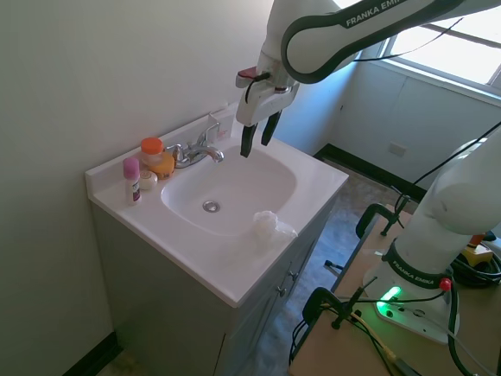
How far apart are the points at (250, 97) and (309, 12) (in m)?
0.174
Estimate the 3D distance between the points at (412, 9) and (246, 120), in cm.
31.9
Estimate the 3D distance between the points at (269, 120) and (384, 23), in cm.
35.6
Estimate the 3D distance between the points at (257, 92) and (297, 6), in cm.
15.6
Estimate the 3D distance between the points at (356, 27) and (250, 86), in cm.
20.7
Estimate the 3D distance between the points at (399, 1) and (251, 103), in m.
0.282
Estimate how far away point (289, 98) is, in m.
0.788
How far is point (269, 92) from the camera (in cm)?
68.3
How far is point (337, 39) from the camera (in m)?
0.511
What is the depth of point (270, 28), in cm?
63.4
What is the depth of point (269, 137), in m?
0.836
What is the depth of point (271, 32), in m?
0.635
